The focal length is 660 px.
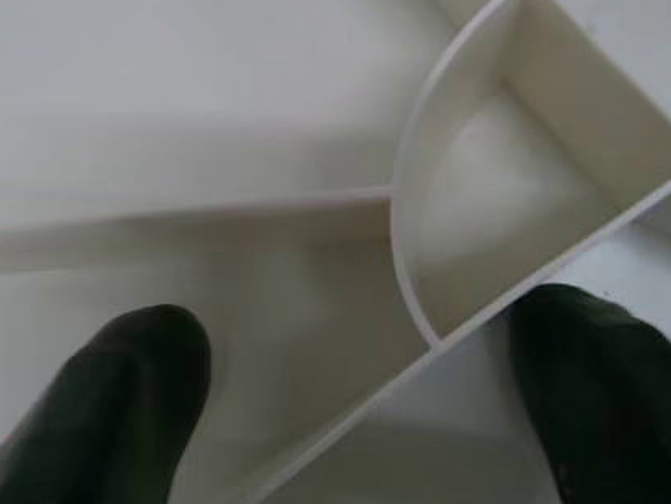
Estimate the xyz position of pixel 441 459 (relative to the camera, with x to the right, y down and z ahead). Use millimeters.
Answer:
(15, 30, 97)

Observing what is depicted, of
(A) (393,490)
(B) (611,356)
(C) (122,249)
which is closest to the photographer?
(B) (611,356)

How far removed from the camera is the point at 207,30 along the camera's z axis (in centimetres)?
13.1

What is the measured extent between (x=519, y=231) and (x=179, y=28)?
0.079m

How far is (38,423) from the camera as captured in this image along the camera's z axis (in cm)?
6.6

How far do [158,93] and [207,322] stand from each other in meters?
0.049

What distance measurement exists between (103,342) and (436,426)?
49mm

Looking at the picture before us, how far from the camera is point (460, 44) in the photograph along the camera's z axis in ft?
0.323

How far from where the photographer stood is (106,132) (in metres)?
0.126

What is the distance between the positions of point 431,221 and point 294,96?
36 millimetres

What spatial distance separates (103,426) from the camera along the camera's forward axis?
2.60 inches

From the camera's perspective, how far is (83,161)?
0.125m

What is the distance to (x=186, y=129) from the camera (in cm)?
12.4

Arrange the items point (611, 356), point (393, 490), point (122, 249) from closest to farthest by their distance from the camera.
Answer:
point (611, 356) → point (393, 490) → point (122, 249)

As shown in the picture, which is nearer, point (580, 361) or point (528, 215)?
point (580, 361)

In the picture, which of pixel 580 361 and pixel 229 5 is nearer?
pixel 580 361

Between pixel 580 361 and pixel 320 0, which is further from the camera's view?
pixel 320 0

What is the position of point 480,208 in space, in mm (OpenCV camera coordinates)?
(24, -7, 109)

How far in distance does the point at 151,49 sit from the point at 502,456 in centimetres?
10.0

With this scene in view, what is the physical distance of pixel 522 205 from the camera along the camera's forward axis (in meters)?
0.108

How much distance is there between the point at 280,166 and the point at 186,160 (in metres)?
0.019

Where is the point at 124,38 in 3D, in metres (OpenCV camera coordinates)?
(-0.044, -0.045, 0.133)

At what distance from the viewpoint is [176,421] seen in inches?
3.35
